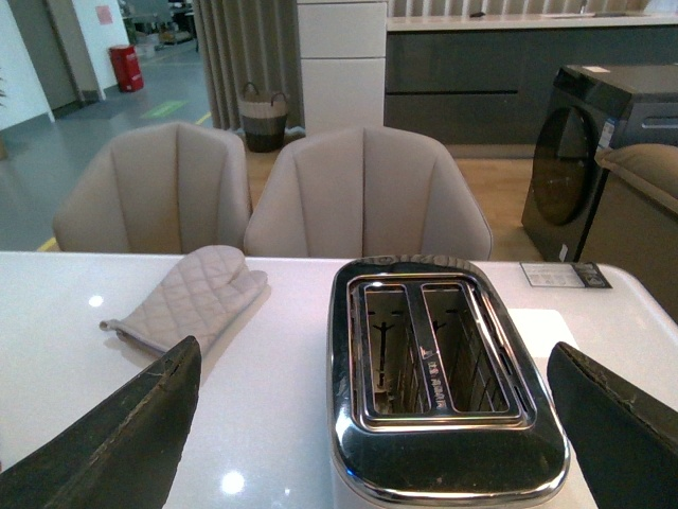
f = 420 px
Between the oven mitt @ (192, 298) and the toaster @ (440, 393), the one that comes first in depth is the toaster.
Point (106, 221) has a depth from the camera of 98.5 centimetres.
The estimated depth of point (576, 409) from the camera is 8.9 centimetres.
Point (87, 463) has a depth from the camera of 6.2 centimetres.
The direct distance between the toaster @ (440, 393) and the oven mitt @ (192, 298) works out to 45.9 centimetres.
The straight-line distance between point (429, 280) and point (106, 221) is 86.6 centimetres.
